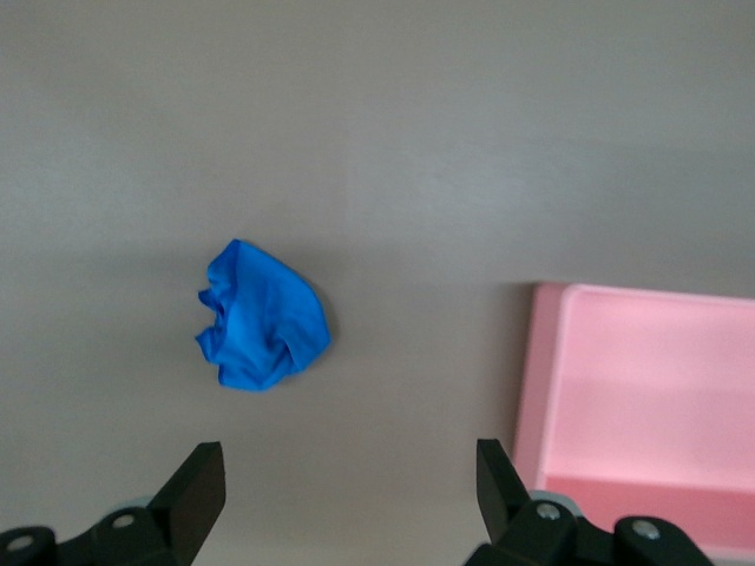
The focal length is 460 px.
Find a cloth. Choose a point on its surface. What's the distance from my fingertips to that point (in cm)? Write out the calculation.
Where the fingertips would meet: pixel (350, 450), depth ≈ 16.4 cm
Cloth: pixel (268, 333), depth ≈ 45.5 cm
Forward = object depth - fingertip depth = 45.5 - 16.4 = 29.1 cm
Right of the fingertips ≈ -10.1 cm
Down from the fingertips ≈ -1.2 cm
Straight-line distance = sqrt(forward^2 + right^2 + down^2) = sqrt(29.1^2 + (-10.1)^2 + (-1.2)^2) = 30.8 cm
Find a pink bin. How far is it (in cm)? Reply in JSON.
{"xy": [638, 409], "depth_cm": 50.5}
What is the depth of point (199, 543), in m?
0.128
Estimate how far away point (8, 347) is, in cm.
50.5
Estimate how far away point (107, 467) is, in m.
0.526
